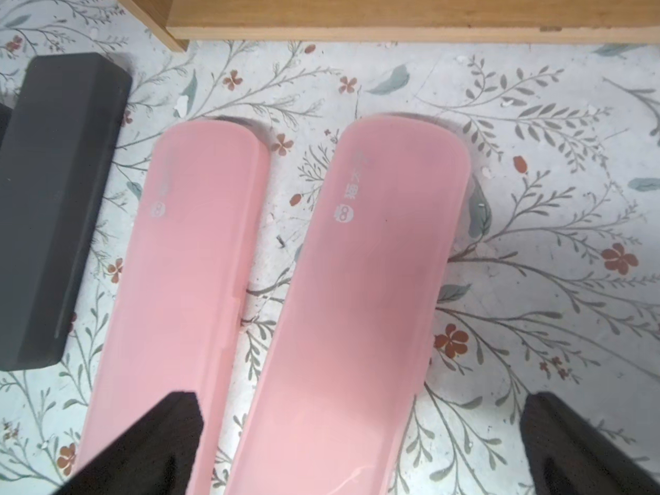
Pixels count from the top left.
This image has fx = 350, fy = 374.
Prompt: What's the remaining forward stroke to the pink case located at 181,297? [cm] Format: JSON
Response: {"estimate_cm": 10}

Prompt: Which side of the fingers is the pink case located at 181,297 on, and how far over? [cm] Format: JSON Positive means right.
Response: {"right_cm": -10}

